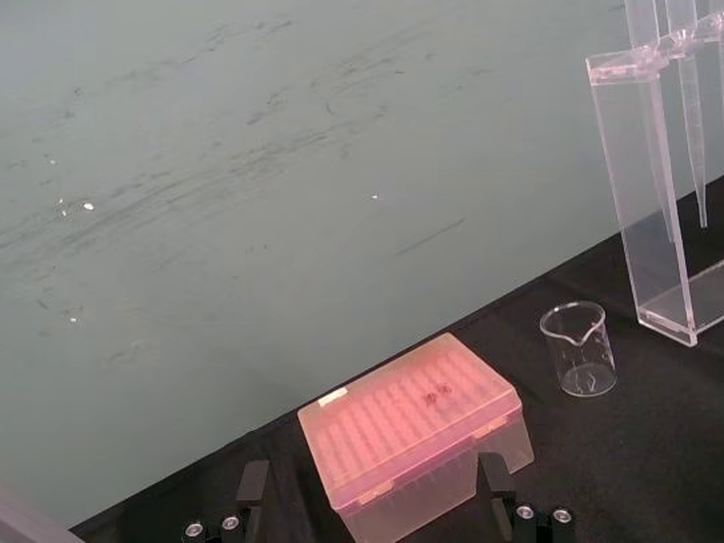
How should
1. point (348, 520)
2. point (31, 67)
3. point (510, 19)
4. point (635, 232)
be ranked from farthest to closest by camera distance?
point (510, 19), point (31, 67), point (635, 232), point (348, 520)

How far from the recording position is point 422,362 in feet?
1.13

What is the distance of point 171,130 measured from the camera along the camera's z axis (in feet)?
1.91

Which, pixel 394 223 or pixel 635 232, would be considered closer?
pixel 635 232

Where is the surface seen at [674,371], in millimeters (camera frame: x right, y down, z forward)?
(188, 60, 318)

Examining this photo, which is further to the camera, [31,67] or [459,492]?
[31,67]

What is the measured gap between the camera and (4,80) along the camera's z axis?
20.58 inches

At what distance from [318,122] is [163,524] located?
0.45 meters

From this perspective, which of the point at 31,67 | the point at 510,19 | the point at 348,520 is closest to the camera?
the point at 348,520

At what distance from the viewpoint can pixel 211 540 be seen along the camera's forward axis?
145 millimetres

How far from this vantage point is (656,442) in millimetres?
283

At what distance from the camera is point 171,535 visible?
39.0cm

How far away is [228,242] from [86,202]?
160mm

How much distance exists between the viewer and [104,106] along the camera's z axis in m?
0.56

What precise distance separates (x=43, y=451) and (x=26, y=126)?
0.39 metres

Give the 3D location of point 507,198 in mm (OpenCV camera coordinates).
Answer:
(202, -102, 739)

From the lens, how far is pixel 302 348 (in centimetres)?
71.1

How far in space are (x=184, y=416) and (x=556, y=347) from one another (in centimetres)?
52.5

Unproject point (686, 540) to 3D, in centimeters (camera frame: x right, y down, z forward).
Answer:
(14.2, 11.8, 23.0)

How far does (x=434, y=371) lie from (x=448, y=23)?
0.48 metres

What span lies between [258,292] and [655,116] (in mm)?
491

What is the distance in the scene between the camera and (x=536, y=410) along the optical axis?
0.34 metres

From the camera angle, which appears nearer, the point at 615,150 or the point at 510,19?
the point at 615,150
